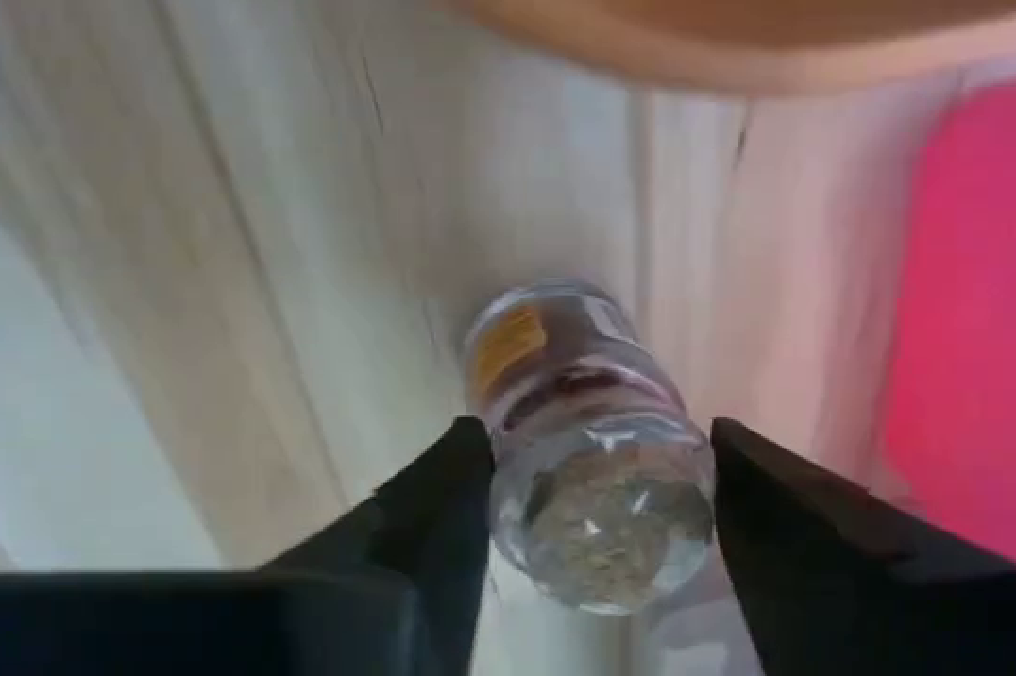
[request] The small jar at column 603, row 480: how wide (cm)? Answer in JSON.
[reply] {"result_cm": 3.2}
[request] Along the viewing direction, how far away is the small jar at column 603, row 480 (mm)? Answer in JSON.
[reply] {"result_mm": 87}
